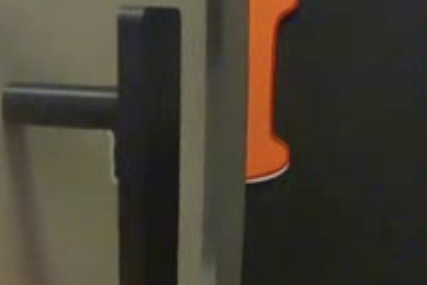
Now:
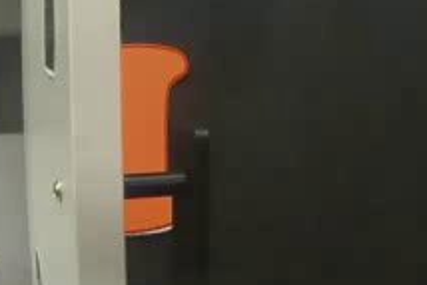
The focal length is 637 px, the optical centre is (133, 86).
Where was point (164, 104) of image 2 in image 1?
[273, 37]
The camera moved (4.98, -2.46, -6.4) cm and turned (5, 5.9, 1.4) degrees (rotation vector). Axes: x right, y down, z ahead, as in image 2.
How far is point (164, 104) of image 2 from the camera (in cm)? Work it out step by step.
Same point in image 1: (273, 37)
Lens distortion: too large to triangulate
Depth ≈ 83.8 cm
